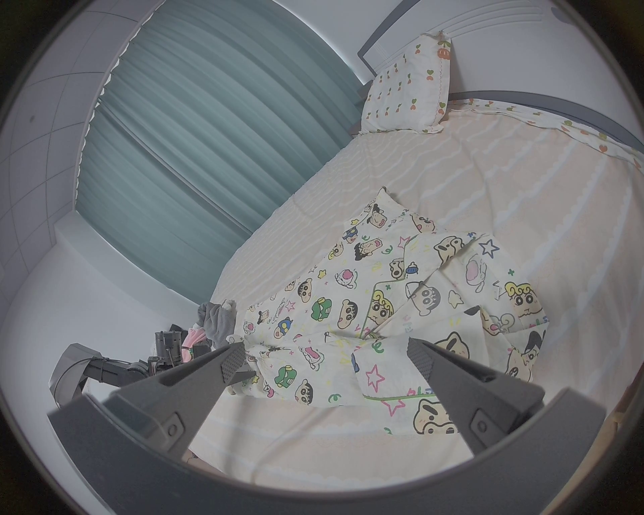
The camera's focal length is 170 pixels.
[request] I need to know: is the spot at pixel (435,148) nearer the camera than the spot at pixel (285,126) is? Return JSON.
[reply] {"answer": true}
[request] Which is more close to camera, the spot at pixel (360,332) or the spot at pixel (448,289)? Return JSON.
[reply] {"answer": "spot at pixel (448,289)"}
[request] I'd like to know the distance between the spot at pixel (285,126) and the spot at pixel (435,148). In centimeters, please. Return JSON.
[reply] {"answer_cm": 126.5}
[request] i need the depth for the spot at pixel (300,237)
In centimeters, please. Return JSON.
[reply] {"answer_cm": 62.9}
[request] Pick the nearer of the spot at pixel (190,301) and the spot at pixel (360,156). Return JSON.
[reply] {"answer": "spot at pixel (360,156)"}
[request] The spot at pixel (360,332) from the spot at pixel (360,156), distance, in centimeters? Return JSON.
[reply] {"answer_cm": 75.8}
